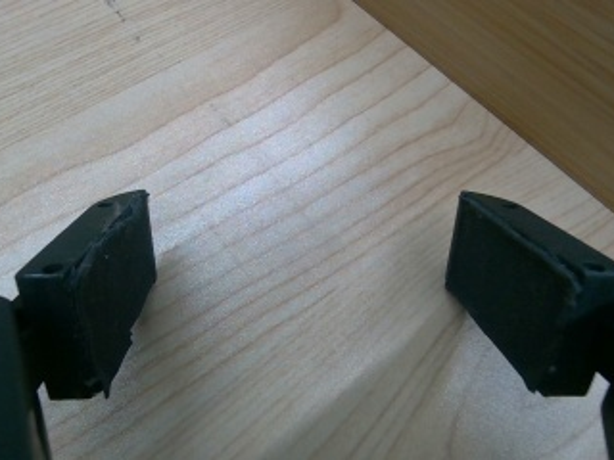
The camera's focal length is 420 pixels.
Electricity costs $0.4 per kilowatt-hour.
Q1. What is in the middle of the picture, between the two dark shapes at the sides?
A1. It is a pale surface with a wood-grain pattern.

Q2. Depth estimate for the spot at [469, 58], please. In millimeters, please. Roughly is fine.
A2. 124 mm

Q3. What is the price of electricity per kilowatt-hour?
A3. $0.4 per kilowatt-hour

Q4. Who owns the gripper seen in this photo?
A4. I can't tell from the photo who owns the gripper.

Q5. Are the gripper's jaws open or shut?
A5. The gripper's jaws are open.

